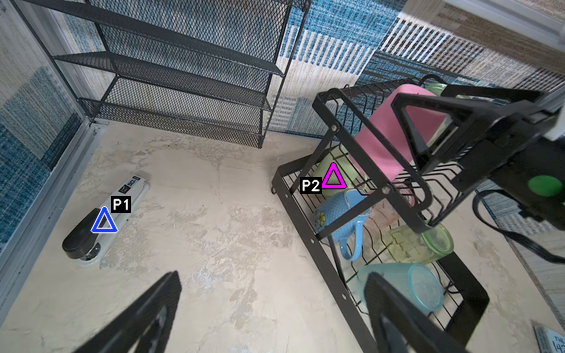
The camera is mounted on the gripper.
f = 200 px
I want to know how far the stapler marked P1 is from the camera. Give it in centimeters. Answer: Roughly 31 cm.
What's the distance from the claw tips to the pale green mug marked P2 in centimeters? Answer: Roughly 37 cm.
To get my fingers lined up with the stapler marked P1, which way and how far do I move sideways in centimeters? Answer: Left 26 cm.
